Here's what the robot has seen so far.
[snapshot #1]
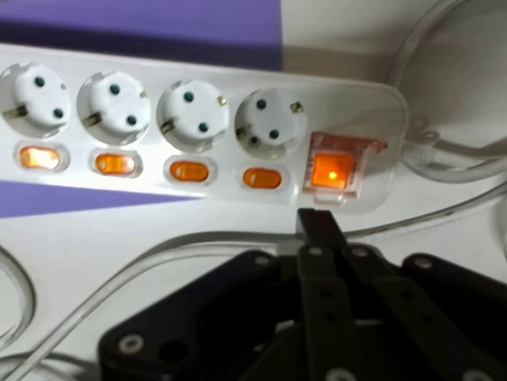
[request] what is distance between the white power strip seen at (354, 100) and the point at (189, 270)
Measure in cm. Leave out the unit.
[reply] 16.5
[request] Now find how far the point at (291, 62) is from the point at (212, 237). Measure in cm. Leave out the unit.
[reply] 12.9
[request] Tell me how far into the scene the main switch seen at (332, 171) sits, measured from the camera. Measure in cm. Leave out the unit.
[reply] 22.3
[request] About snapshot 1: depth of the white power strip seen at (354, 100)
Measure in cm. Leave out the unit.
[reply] 20.8
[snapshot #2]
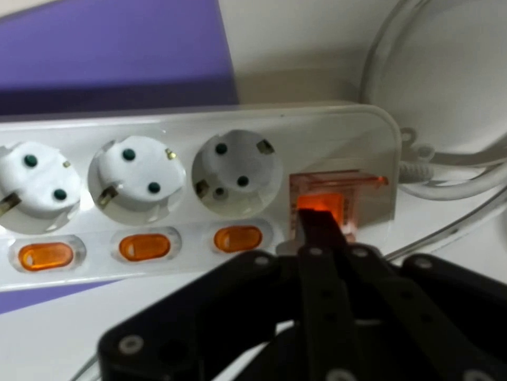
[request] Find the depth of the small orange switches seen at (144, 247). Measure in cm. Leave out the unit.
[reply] 17.3
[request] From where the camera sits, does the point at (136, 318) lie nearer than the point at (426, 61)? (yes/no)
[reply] Yes.
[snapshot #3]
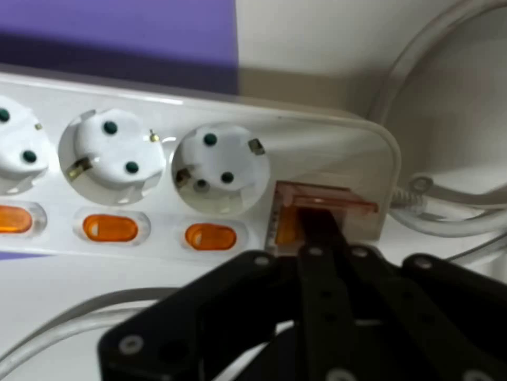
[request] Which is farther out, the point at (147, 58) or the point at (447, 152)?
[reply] point at (447, 152)
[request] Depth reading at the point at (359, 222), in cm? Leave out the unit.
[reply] 16.1
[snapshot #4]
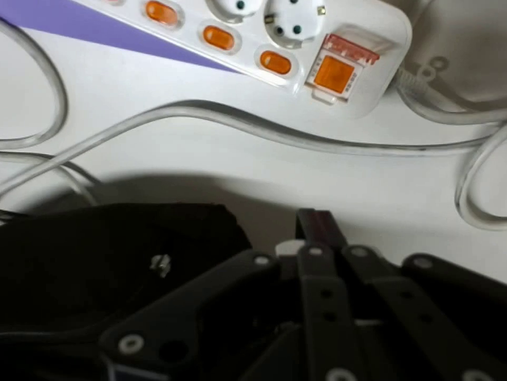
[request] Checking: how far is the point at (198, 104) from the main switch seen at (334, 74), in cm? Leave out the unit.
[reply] 12.2
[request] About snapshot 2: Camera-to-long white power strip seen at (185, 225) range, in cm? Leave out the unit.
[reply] 17.3
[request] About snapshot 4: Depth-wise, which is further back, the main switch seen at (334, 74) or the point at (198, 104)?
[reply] point at (198, 104)
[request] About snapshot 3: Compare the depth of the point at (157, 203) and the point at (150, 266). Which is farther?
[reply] point at (150, 266)
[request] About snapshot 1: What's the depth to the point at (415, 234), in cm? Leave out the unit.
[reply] 28.1
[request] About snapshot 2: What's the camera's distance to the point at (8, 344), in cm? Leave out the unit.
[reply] 21.5
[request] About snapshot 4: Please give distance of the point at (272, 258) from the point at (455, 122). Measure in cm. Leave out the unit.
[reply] 23.2
